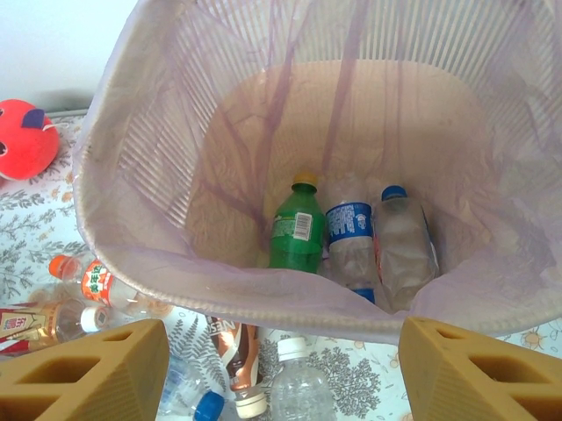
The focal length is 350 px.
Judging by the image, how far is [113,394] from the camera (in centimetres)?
6.6

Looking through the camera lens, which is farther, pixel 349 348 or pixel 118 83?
pixel 349 348

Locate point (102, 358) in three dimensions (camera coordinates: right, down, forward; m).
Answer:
(-0.037, 0.030, 0.070)

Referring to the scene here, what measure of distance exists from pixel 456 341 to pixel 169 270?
0.363 feet

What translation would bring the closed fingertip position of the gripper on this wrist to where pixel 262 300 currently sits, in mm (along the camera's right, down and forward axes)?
(-9, 3, 47)

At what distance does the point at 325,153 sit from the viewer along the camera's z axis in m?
0.428

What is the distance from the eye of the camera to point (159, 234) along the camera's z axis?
19.3 centimetres

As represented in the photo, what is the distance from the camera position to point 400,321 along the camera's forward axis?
4.79 inches

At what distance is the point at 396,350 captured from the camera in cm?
38.3

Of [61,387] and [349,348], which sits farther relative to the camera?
[349,348]

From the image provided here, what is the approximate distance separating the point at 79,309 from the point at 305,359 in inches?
11.22

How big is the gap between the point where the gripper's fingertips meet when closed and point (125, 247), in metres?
0.094

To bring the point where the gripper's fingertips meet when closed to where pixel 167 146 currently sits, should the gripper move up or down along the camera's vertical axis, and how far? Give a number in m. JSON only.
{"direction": "up", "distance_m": 0.077}

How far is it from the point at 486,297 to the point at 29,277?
1.907 ft

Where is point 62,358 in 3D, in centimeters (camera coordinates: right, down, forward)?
(-4.6, 3.1, 7.1)

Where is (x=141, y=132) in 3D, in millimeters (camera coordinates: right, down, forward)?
(-86, -48, 211)

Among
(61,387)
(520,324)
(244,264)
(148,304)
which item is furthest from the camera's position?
(148,304)

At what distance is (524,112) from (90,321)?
47.2 centimetres

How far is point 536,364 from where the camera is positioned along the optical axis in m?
0.067

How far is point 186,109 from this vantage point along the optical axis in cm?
25.7

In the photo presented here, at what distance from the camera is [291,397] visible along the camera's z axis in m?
0.371

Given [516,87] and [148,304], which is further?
[148,304]

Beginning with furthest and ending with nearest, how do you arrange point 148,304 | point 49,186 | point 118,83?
point 49,186, point 148,304, point 118,83

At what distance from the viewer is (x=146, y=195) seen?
0.685 feet

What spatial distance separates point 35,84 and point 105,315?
18.74 inches

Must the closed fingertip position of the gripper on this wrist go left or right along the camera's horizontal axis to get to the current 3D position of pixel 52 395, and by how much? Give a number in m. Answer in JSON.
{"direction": "left", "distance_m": 0.040}

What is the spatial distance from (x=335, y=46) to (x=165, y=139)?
162 mm
